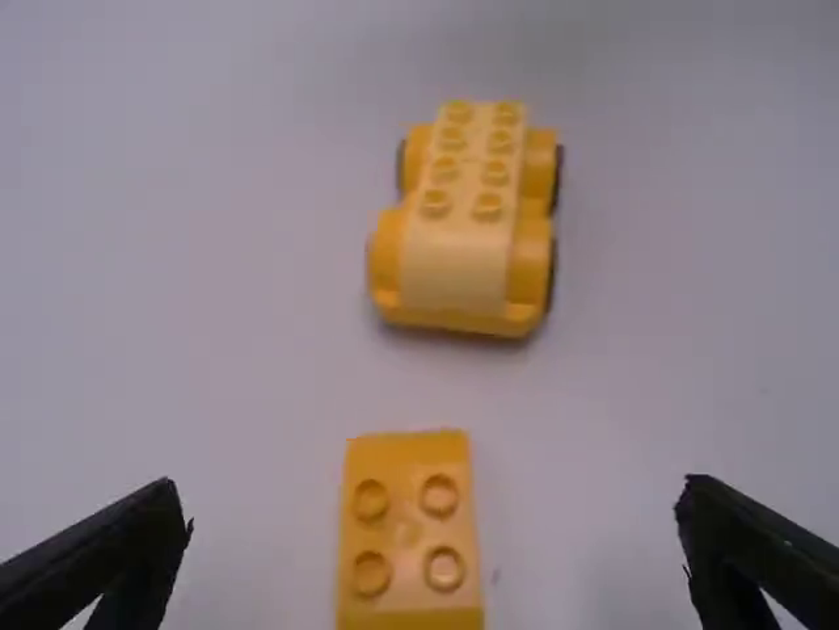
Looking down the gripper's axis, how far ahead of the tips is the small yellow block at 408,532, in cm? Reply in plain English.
1.4 cm from the fingertips.
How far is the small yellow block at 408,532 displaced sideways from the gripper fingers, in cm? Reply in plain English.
Looks like 0.6 cm left.
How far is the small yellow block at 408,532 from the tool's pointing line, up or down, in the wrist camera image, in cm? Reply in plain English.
Go 2.3 cm down.
